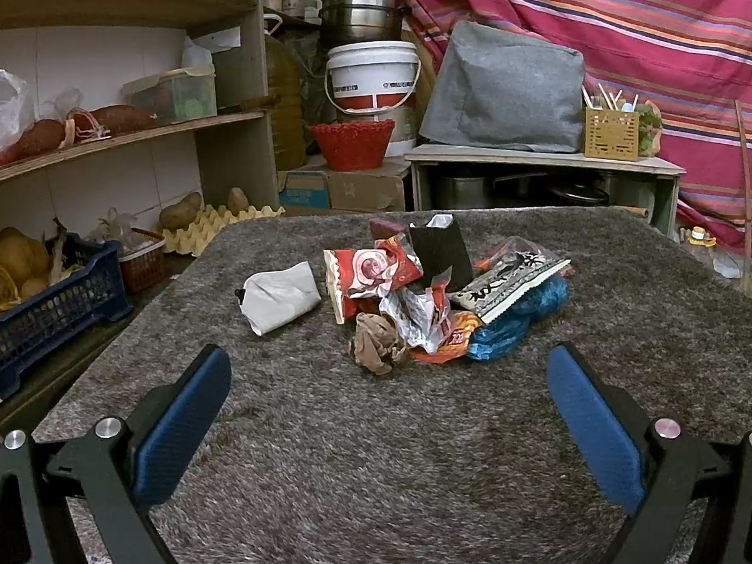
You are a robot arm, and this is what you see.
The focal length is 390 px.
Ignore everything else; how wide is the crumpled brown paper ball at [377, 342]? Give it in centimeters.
Around 4.1 cm, I'd say.

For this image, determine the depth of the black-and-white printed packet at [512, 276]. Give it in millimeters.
Roughly 319 mm.

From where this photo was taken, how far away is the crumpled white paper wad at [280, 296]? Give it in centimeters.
That's 38.0 cm.

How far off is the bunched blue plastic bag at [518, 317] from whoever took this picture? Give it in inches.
It's roughly 12.6 in from the lens.

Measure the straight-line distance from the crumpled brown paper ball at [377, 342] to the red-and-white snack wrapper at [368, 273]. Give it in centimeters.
Just about 8.7 cm.

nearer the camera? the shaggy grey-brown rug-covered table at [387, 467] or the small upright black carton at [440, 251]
The shaggy grey-brown rug-covered table.

